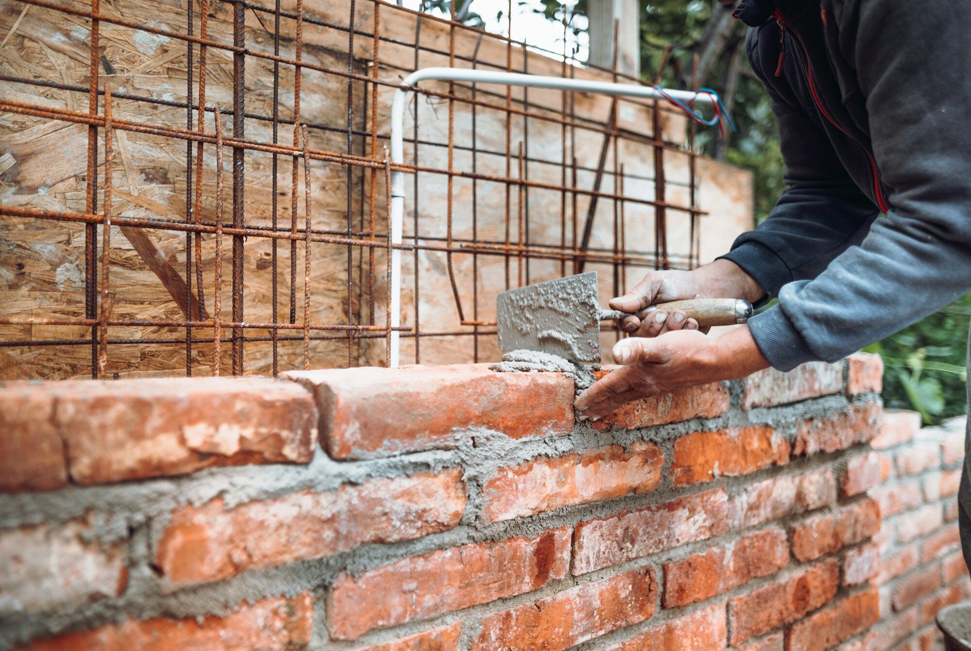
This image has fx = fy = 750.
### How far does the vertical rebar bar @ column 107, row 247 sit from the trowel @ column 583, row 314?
Approx. 466 mm

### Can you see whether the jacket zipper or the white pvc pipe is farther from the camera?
The white pvc pipe

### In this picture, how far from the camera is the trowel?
Approx. 758 mm

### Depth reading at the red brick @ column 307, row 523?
Approx. 600 mm

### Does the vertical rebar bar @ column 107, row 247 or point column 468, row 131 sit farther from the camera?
Point column 468, row 131

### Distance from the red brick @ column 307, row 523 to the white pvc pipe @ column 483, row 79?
Approx. 683 mm

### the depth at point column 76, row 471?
Approx. 522 mm

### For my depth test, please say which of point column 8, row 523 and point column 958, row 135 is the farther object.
Point column 958, row 135

